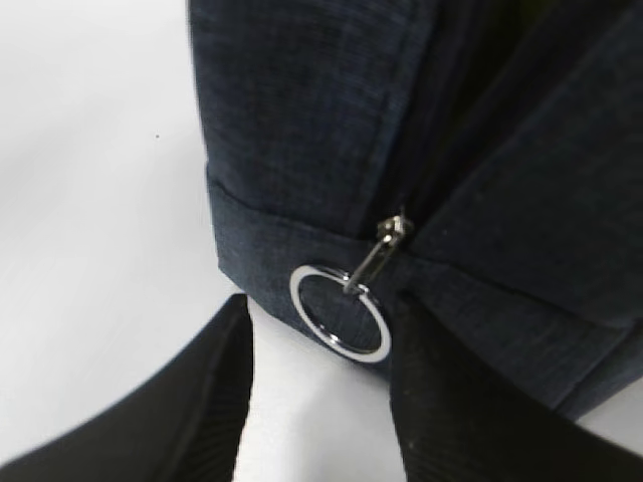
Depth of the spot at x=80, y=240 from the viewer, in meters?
0.212
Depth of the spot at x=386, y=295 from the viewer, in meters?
0.114
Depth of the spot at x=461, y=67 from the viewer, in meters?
0.064
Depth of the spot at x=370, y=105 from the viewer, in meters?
0.074
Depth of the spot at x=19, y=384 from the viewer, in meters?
0.181
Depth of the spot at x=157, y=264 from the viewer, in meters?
0.205
